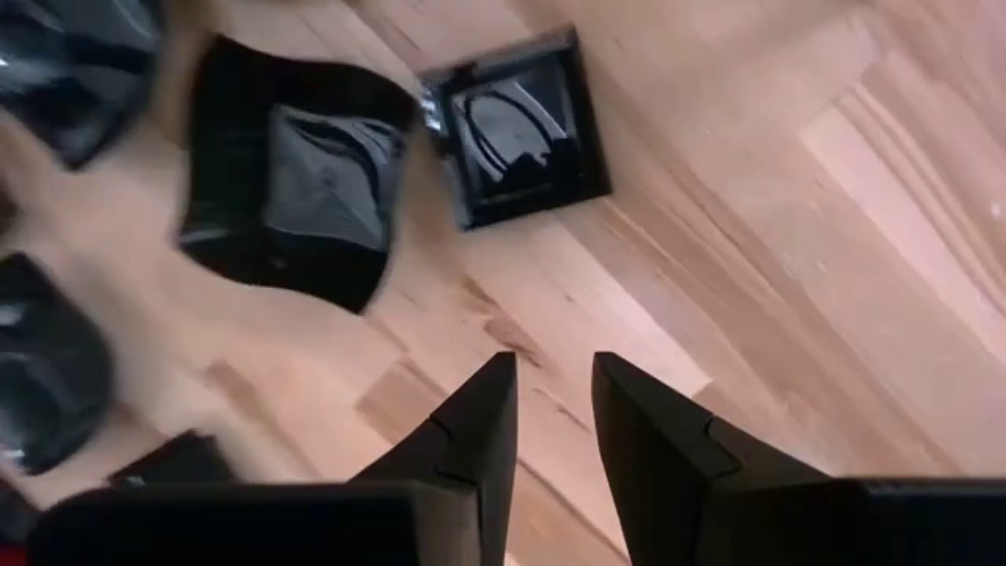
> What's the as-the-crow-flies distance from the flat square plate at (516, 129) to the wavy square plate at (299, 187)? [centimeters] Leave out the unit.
9.4
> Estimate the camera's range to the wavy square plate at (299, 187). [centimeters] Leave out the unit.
21.2
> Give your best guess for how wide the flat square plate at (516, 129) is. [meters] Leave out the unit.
0.060
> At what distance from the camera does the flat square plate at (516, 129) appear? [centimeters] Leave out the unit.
19.5
